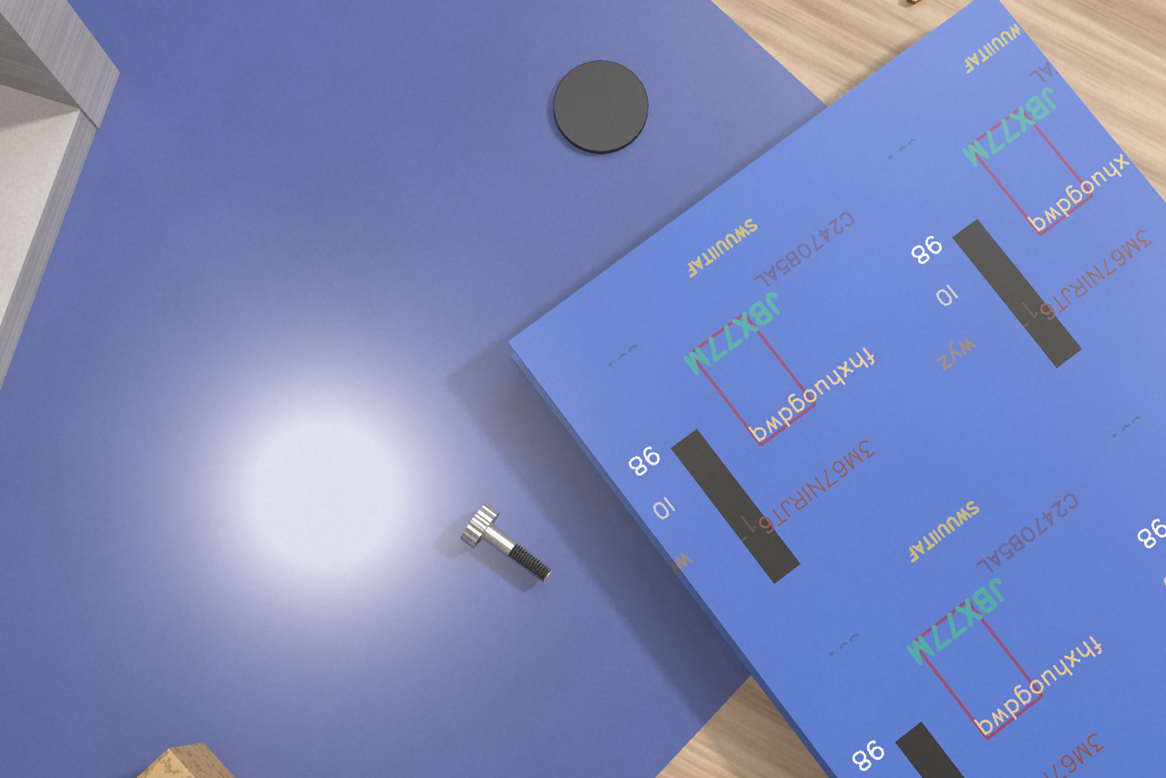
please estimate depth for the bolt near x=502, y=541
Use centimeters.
About 38.7 cm.

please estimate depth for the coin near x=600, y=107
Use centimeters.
That's 40.8 cm.

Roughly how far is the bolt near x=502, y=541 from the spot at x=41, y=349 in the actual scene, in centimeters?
It's about 11.0 cm.

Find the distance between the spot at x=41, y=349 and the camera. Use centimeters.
40.0 cm, roughly.

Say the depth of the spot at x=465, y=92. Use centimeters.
I'd estimate 41.0 cm.

